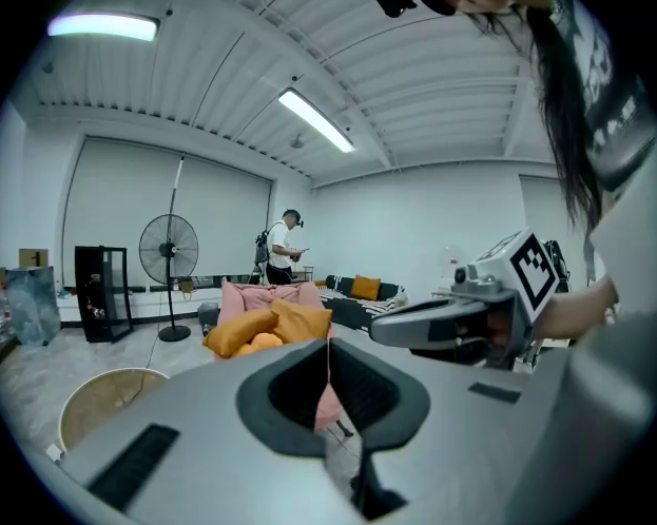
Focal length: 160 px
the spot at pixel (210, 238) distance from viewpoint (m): 2.3
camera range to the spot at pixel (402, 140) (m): 1.9
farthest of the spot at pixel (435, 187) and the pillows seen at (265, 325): spot at pixel (435, 187)
